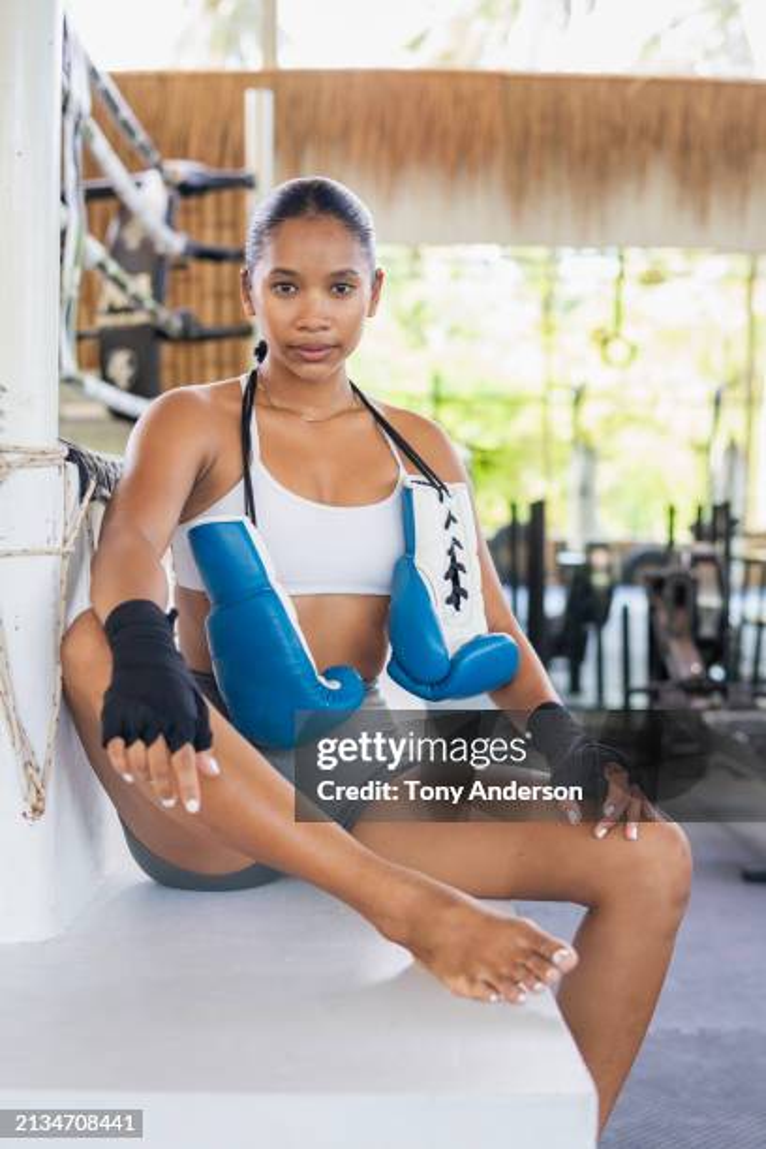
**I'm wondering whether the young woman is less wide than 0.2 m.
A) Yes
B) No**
B

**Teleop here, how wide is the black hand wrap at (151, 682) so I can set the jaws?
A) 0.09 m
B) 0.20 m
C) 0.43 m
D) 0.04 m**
A

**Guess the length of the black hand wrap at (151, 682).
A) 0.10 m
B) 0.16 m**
B

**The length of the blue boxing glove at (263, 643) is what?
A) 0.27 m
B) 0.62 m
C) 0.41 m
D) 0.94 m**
A

